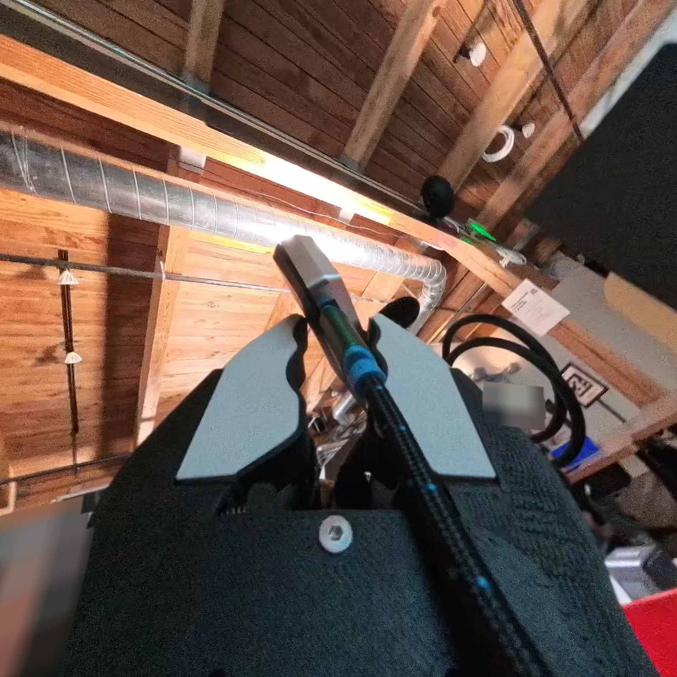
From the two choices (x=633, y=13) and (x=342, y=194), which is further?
(x=633, y=13)

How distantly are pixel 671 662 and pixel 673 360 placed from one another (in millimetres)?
7025

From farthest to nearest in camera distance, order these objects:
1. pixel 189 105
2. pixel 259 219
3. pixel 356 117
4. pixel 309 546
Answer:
pixel 356 117 → pixel 259 219 → pixel 189 105 → pixel 309 546

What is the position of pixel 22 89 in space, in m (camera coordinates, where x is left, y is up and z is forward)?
(1.621, 1.277, 1.458)

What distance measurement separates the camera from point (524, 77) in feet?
8.254

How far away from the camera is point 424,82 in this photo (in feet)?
7.935

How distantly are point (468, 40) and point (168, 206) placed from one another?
9.144 ft

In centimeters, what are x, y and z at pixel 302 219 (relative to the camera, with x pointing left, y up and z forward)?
(25.1, 83.3, 199.3)

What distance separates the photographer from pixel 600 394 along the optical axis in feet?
7.301

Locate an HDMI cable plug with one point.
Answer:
(317, 269)

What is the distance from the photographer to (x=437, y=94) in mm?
2548

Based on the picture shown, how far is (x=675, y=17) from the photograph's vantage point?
3.011 m

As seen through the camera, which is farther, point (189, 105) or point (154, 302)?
point (154, 302)

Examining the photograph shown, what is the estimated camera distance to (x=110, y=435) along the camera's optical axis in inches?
145.83

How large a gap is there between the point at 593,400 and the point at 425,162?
2.706 meters

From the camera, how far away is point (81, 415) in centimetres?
324.0

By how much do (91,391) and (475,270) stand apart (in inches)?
166.12

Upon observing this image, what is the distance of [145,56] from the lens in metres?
1.604
